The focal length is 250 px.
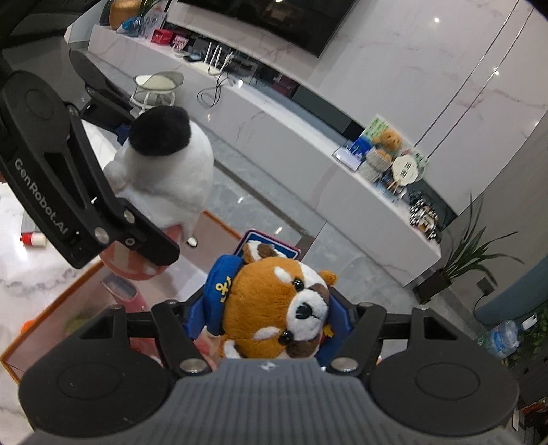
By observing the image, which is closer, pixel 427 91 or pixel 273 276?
pixel 273 276

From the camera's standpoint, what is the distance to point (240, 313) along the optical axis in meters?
0.105

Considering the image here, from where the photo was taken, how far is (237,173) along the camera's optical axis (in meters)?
1.329

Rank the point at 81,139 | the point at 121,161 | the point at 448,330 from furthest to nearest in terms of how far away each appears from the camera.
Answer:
the point at 121,161, the point at 81,139, the point at 448,330

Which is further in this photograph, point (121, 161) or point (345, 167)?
point (345, 167)

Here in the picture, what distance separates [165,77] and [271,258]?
5.079 ft

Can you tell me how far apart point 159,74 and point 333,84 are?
988 mm

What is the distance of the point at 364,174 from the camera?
127.8 cm

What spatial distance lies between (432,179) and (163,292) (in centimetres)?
147.0

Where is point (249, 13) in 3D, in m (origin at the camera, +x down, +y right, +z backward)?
(-1.303, -0.116, -1.133)

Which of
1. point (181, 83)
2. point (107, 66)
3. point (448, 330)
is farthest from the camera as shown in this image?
point (107, 66)

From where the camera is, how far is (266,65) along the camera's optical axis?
1.383 meters

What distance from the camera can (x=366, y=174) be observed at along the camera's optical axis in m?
1.273

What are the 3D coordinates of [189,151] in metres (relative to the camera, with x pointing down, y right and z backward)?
(-0.045, -0.046, -0.138)

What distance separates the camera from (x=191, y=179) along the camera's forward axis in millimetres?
144

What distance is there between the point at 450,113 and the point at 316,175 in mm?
852

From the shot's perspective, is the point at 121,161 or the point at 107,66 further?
the point at 107,66

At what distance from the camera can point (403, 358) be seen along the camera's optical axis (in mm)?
53

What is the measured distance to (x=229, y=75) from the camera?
1.429 m

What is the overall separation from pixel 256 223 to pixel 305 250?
0.842 ft

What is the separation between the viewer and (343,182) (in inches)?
49.73

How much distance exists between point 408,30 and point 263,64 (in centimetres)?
91.7

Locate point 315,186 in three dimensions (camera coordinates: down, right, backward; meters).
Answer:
(-0.235, 0.247, -1.351)
